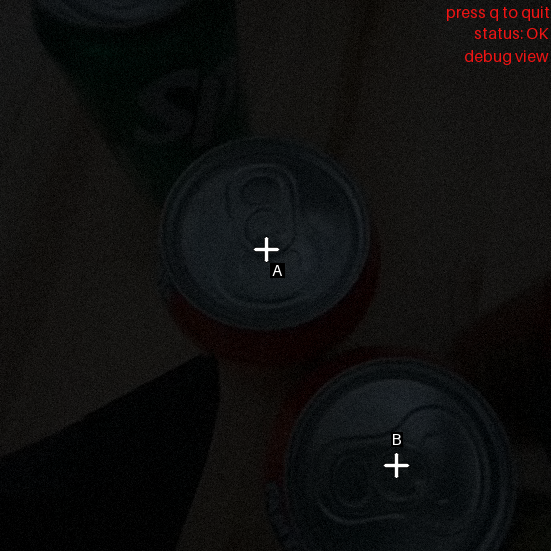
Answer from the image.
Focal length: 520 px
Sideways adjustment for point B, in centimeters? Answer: right by 0.4 centimeters
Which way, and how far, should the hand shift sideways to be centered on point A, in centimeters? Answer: left by 2.8 centimeters
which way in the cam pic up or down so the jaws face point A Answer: up
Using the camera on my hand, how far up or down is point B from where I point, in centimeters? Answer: down by 2.2 centimeters
